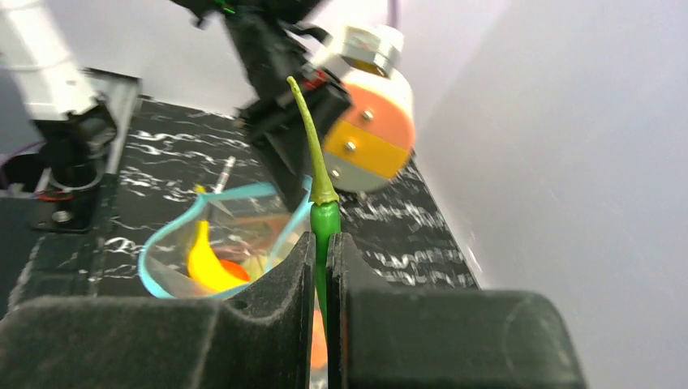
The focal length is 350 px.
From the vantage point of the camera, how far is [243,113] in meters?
0.318

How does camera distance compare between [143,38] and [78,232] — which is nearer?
[78,232]

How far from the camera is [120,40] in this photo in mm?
696

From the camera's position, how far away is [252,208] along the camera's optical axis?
0.399 metres

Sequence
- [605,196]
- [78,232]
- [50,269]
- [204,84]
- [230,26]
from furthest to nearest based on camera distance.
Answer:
[204,84], [605,196], [78,232], [50,269], [230,26]

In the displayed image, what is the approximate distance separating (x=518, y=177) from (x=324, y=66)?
59.4 cm

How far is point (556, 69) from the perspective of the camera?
2.283ft

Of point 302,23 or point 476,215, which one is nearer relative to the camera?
point 302,23

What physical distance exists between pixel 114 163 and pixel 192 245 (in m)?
0.327

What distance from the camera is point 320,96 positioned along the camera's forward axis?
30.6cm

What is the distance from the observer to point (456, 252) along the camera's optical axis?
32.34 inches

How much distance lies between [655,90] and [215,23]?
0.792 meters

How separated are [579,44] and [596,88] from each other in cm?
10.2

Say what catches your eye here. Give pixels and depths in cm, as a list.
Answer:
- green pepper [325,220]: 13.9 cm

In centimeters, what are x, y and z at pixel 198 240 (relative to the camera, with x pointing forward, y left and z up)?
(39.7, 16.5, -4.8)

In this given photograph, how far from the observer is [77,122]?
44.6 cm

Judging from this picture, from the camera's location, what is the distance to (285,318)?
0.202 feet

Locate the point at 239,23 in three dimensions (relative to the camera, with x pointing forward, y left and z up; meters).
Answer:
(0.321, 0.096, 0.160)
